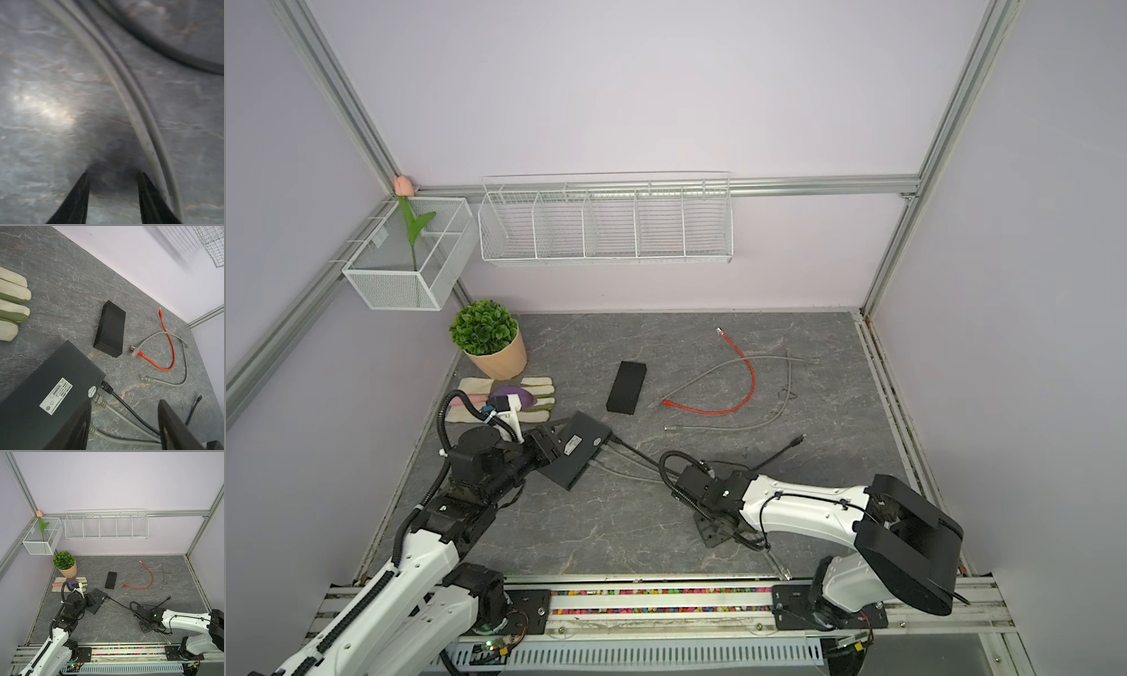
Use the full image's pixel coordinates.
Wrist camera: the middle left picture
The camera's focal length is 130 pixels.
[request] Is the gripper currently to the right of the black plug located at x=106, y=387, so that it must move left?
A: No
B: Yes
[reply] B
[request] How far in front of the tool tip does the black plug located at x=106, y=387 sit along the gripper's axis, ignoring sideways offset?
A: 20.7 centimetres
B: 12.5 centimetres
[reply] B
